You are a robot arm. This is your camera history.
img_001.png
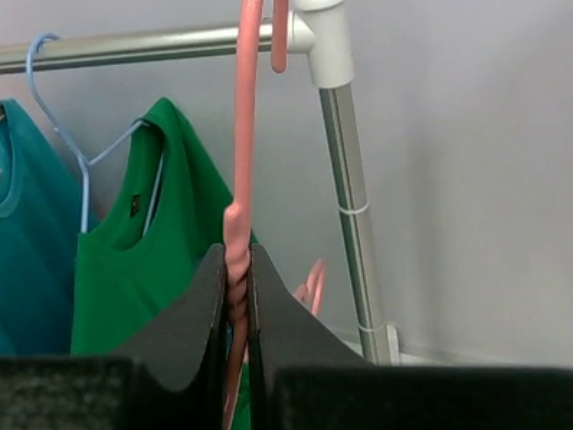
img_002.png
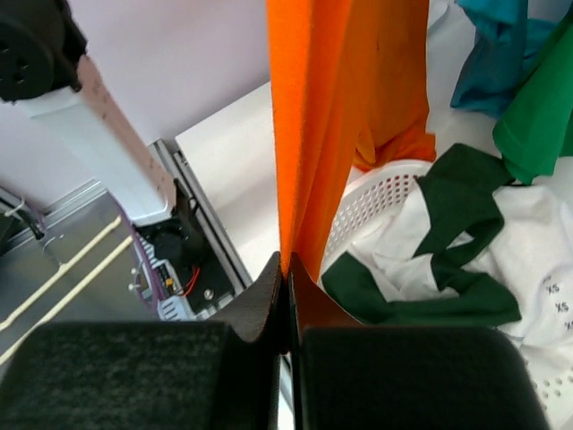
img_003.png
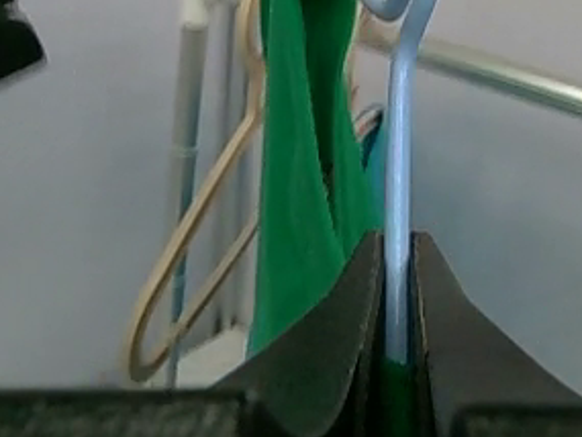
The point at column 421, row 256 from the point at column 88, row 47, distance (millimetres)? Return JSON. {"value_mm": 726}
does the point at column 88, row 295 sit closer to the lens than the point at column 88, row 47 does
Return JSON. {"value": false}
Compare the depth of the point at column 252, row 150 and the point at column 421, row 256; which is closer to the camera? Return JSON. {"value": "point at column 421, row 256"}
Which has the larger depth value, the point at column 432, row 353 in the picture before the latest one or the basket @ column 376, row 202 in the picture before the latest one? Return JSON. {"value": "basket @ column 376, row 202 in the picture before the latest one"}
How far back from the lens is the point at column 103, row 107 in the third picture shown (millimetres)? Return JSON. {"value_mm": 840}
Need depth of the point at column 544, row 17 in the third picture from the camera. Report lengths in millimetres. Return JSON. {"value_mm": 664}
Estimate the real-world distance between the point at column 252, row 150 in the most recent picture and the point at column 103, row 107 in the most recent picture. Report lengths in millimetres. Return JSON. {"value_mm": 198}
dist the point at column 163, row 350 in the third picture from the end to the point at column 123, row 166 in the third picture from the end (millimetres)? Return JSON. {"value_mm": 698}
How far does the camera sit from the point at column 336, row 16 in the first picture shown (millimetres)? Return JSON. {"value_mm": 313}
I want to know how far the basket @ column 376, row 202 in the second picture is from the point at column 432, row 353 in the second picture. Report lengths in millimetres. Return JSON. {"value_mm": 465}
